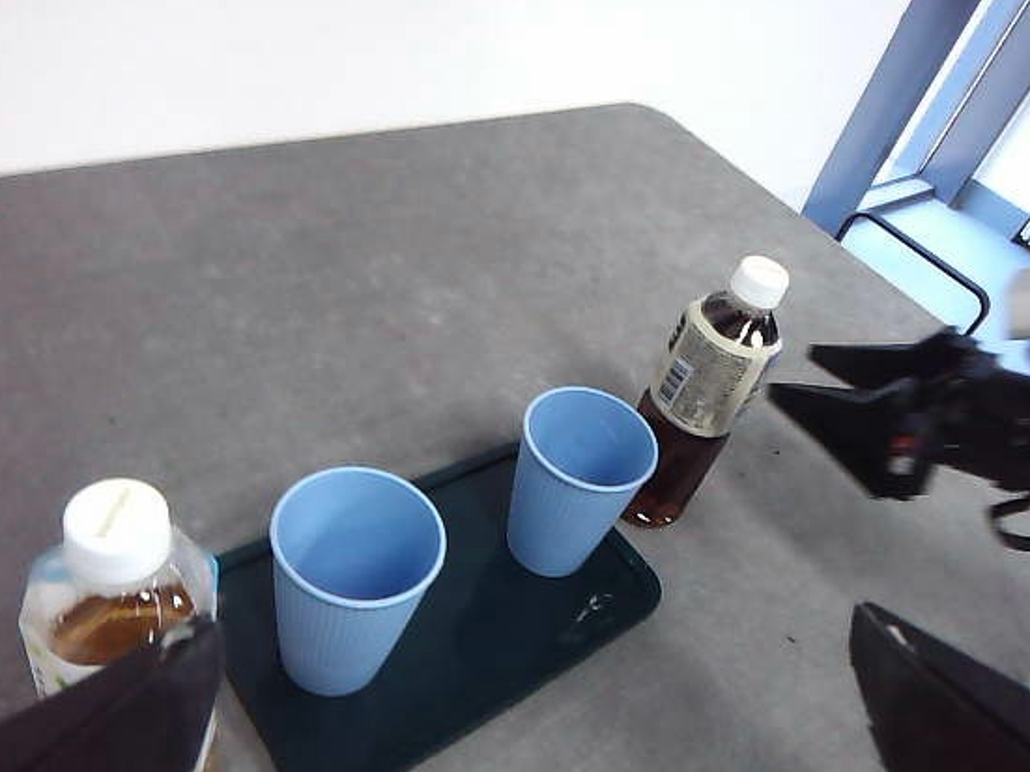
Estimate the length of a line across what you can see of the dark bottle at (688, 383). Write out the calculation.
True span: about 5.7 cm
Edges: (660, 368), (738, 411)
Span in the image = sqrt((738 - 660)^2 + (411 - 368)^2) = 89 px
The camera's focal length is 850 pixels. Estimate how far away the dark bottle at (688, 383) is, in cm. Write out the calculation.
Depth = focal length * true span / span in the image = 850 * 5.7 / 89 = 54.4 cm
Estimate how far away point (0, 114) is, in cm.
65.9
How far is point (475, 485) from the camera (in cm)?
60.5
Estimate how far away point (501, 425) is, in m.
0.659
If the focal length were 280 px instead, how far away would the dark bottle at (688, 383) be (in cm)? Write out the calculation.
Depth = focal length * true span / span in the image = 280 * 5.7 / 89 = 17.9 cm
